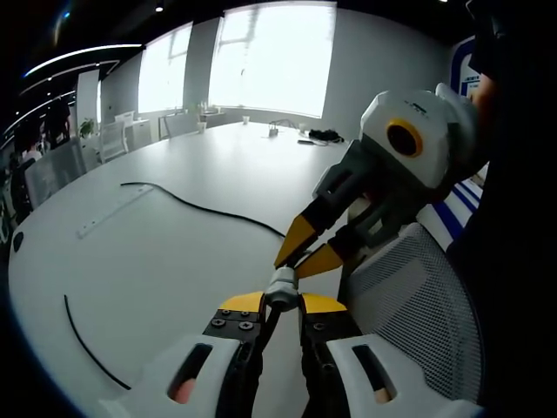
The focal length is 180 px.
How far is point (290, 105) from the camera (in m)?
2.323
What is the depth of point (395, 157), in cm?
11.3
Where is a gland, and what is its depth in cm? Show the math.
Pixel: (280, 284)
Opposite edges: (265, 289), (297, 289)
Apparent span = 297 − 265 = 32 px
Real span ≈ 2.0 cm
Distance from the camera = focal length × real span ÷ apparent span = 180 × 2.0 ÷ 32 = 11.2 cm
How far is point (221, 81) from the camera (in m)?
2.378
